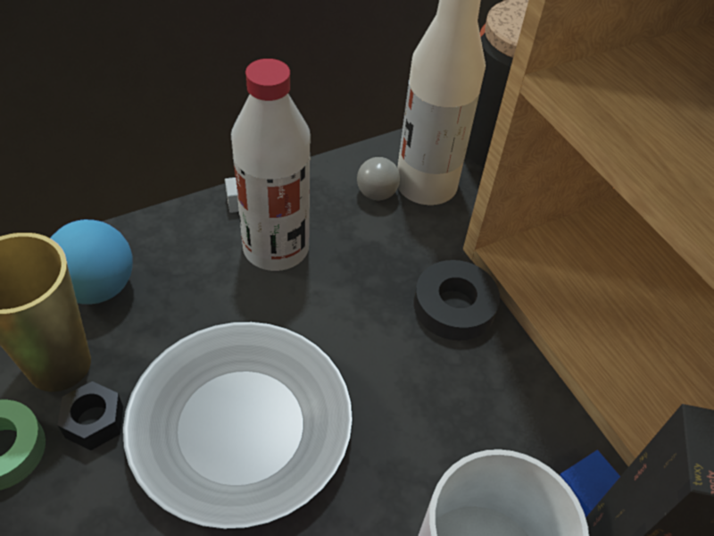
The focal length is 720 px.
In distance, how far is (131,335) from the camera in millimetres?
571

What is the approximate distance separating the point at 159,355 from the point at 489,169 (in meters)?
0.29

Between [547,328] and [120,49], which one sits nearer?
[547,328]

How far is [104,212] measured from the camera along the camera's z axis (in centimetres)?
109.9

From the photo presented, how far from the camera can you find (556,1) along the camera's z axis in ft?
1.47

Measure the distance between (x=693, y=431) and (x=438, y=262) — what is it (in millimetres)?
297

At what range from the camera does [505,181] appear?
572 millimetres

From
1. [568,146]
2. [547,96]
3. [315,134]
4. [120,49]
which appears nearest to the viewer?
[547,96]

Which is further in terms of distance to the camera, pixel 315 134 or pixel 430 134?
pixel 315 134

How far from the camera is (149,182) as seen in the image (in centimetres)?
109.9

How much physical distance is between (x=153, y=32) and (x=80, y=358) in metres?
0.54

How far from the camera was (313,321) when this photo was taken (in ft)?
1.94

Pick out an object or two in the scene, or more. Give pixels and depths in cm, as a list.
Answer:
- plate [236,424]: 52.4 cm
- bottle [272,170]: 52.9 cm
- ball [378,179]: 65.0 cm
- cup [45,321]: 46.6 cm

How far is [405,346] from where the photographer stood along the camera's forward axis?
580 millimetres

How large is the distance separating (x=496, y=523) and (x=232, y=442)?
192 millimetres

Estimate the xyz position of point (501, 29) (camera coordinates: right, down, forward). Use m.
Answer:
(0.123, -0.204, 0.617)

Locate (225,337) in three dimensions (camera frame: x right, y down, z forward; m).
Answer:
(-0.101, 0.053, 0.556)

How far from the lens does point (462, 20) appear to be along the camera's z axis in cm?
54.5
